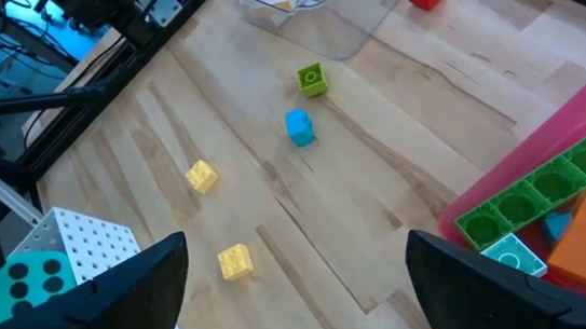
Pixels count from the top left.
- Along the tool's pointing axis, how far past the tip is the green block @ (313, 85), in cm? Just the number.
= 35.2
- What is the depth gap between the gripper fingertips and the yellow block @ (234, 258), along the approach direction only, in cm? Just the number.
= 25.8
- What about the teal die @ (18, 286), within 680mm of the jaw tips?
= Yep
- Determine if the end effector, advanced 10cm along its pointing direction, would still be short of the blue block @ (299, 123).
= Yep
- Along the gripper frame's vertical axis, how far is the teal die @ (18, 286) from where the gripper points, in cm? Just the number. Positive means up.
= -14.9
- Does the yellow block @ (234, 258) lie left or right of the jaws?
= left
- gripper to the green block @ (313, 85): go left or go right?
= right
